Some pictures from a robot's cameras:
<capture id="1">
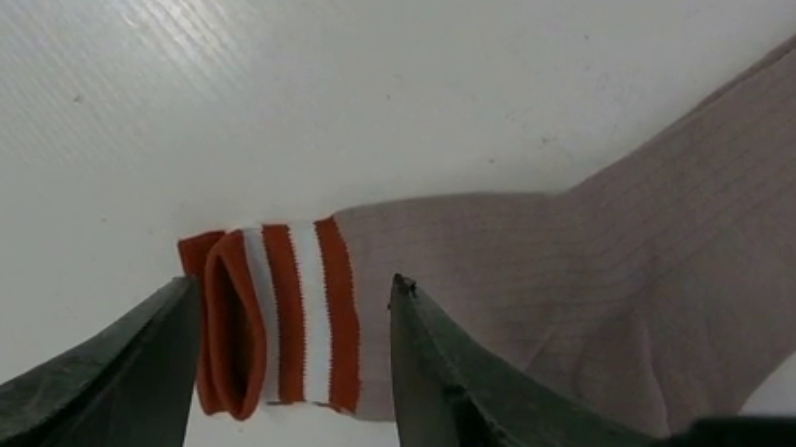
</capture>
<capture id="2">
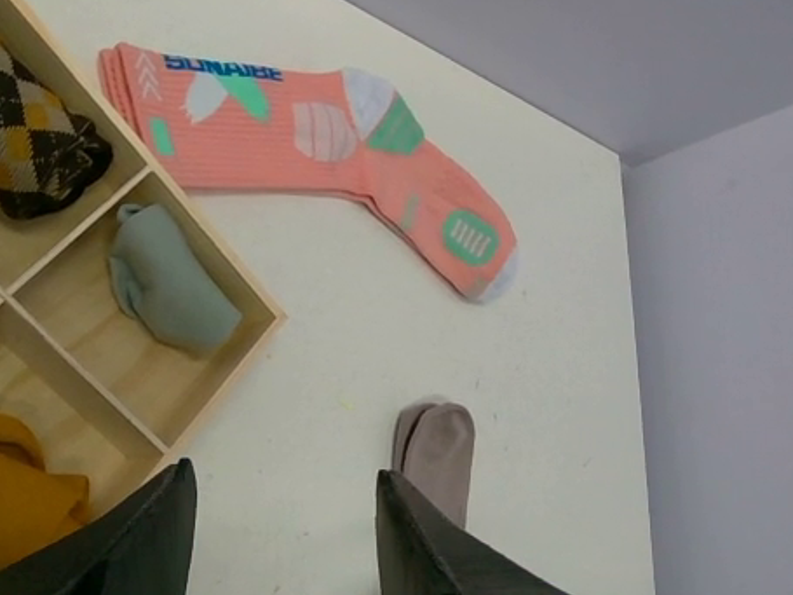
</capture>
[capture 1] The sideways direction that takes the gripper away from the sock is left.
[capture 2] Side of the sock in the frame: left.
